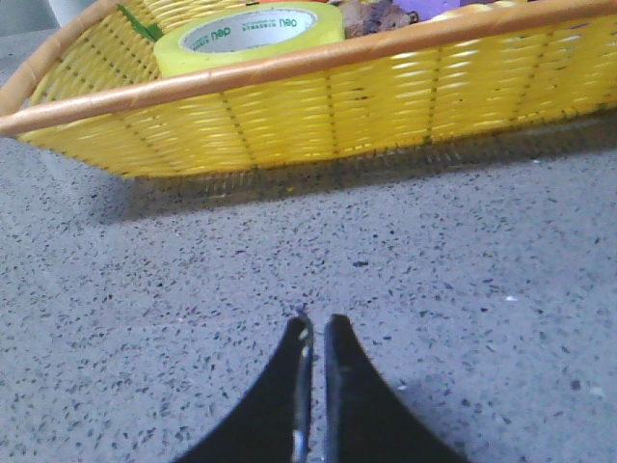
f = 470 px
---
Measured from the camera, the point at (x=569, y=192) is 207 millimeters away.
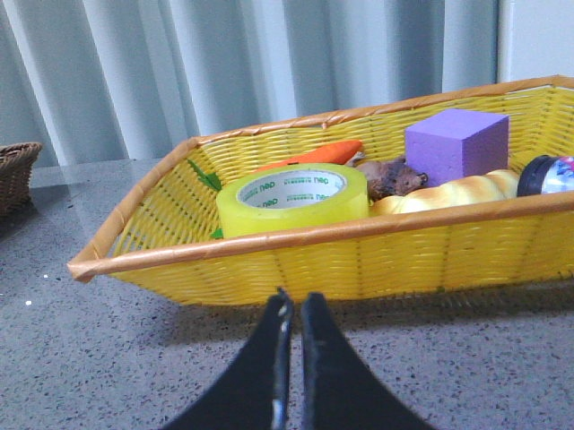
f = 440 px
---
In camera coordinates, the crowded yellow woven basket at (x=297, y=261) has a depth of 230 millimeters.
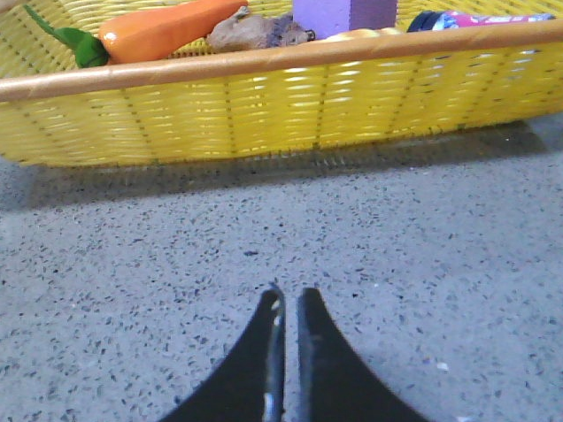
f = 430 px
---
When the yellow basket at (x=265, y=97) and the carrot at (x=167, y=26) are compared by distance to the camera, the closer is the yellow basket.
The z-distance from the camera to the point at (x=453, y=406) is 139 millimeters.
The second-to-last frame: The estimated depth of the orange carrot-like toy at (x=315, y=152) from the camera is 427 millimeters.
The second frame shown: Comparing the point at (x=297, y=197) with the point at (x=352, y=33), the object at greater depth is the point at (x=352, y=33).
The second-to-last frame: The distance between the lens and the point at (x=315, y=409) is 65 millimeters.
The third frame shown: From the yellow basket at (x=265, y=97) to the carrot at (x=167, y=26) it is 192 millimeters.
